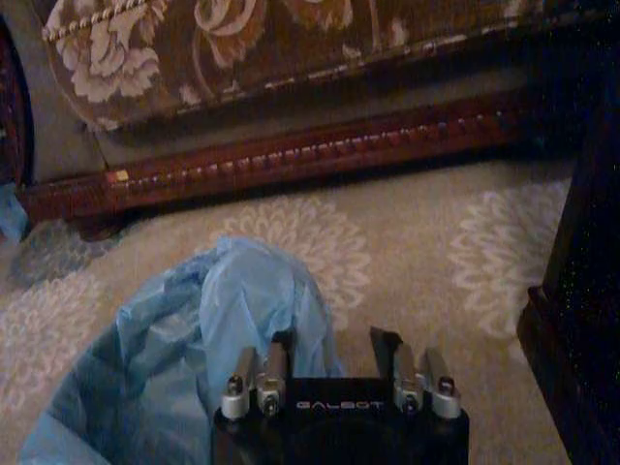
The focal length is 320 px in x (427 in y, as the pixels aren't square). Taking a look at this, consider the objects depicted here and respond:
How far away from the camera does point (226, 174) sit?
0.763 metres

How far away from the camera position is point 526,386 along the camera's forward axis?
43.7 cm

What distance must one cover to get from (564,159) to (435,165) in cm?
28.2

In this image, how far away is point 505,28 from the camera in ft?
1.702

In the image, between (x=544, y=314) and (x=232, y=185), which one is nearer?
(x=544, y=314)

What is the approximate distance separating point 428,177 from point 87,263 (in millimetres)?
918

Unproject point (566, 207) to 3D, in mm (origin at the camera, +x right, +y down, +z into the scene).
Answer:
(309, -30, 383)

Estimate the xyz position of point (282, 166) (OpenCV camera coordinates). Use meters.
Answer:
(-0.074, -0.130, 0.743)

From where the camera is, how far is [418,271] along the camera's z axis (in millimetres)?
606

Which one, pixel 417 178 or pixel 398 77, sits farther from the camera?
pixel 417 178

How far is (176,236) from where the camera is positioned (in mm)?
845

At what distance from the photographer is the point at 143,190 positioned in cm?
79.4

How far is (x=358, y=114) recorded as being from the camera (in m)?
0.694

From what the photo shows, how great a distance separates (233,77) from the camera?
577mm

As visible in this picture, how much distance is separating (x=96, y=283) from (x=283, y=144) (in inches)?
21.09

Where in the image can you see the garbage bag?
(203, 357)

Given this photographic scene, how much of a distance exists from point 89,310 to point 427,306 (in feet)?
2.421
